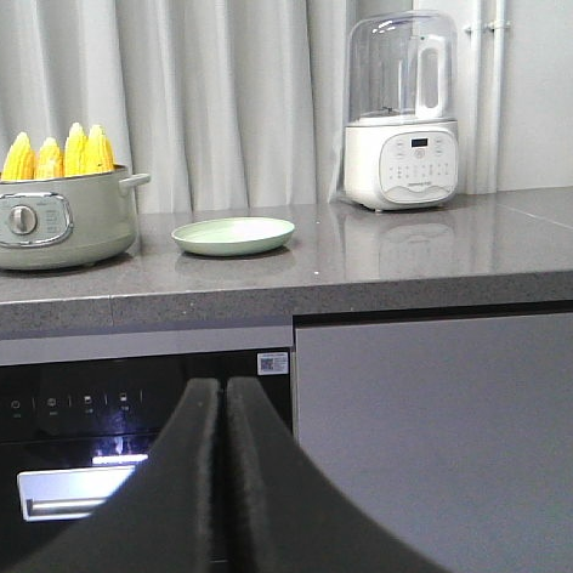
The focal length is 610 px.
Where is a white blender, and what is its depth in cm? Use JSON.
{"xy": [401, 117], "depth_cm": 116.0}
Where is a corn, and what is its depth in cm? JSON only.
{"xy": [60, 154], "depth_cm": 100.6}
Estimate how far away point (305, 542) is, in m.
0.067
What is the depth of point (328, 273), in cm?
77.6
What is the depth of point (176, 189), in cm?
133.1
